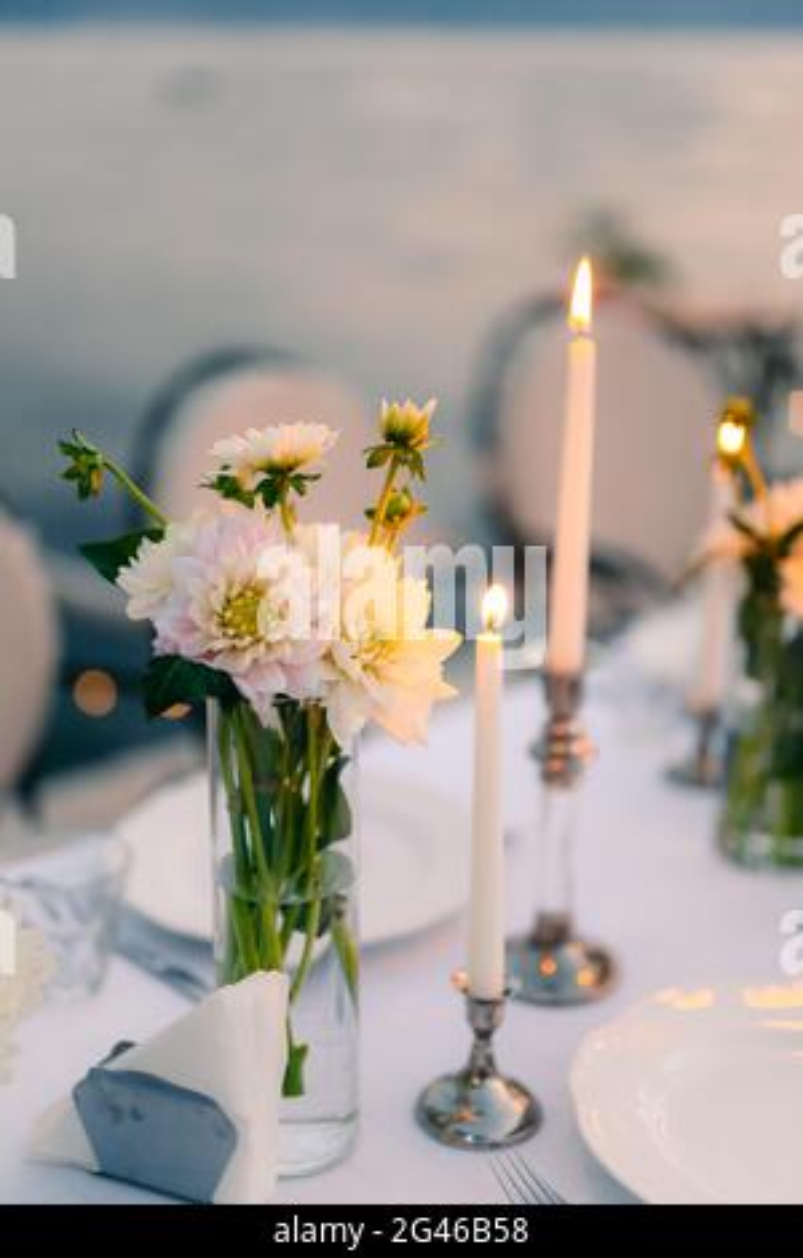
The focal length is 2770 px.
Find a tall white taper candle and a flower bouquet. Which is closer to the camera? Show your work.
Tall white taper candle: pixel (574, 488), depth: about 147.0 cm
Flower bouquet: pixel (287, 707), depth: about 128.1 cm
Compare the depths: 128.1 < 147.0
Closer: flower bouquet
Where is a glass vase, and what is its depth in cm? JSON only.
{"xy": [290, 906], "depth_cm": 131.4}
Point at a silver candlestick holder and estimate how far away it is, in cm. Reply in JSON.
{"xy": [555, 927], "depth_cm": 154.9}
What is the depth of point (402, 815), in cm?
171.1
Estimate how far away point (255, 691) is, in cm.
124.4
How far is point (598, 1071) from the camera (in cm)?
138.6
